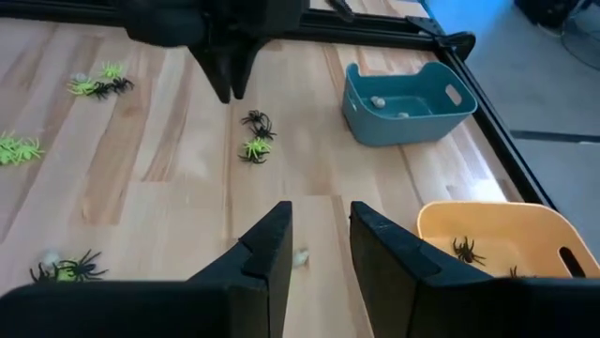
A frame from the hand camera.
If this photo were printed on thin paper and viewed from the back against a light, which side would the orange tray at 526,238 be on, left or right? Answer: Left
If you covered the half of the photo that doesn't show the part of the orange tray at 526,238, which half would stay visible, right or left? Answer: Right
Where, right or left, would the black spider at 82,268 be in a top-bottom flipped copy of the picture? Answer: Left
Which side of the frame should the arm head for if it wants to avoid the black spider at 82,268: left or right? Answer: Right
